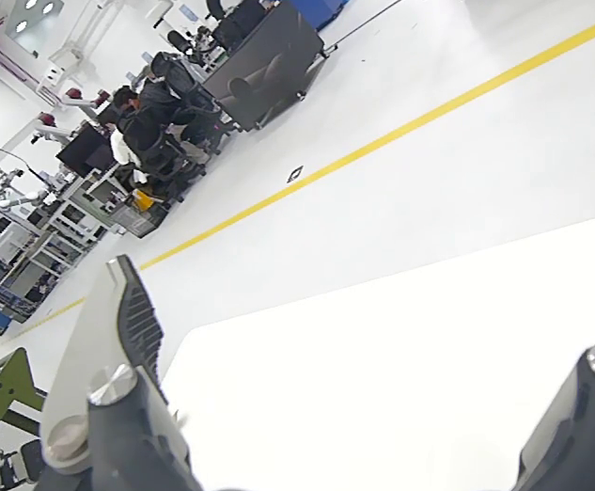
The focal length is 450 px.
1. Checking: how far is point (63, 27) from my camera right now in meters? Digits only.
5.9
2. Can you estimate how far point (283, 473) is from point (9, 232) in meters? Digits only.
4.6
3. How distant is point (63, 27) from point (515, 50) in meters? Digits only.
5.9
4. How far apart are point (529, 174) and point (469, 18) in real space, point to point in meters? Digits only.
1.5
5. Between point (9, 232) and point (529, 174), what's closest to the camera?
point (529, 174)
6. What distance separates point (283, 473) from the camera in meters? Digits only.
0.5
